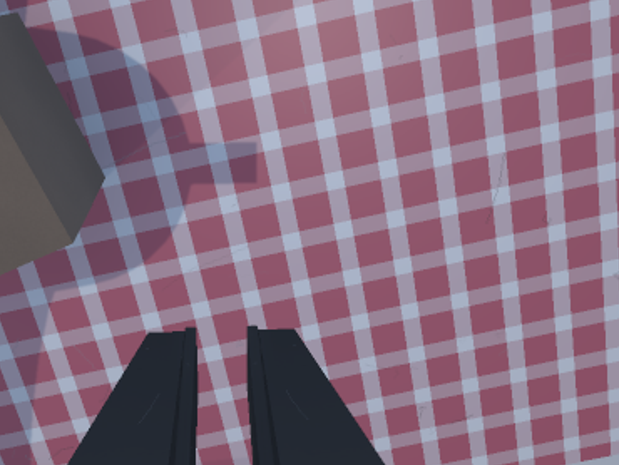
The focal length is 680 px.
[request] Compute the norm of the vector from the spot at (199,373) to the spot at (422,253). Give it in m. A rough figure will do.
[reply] 0.09
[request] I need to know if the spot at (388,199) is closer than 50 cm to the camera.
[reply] Yes
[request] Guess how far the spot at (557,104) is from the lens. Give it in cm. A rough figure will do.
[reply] 24
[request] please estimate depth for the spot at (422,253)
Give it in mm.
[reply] 251
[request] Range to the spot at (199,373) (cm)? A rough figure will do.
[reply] 26
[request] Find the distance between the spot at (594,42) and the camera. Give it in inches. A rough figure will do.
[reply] 9
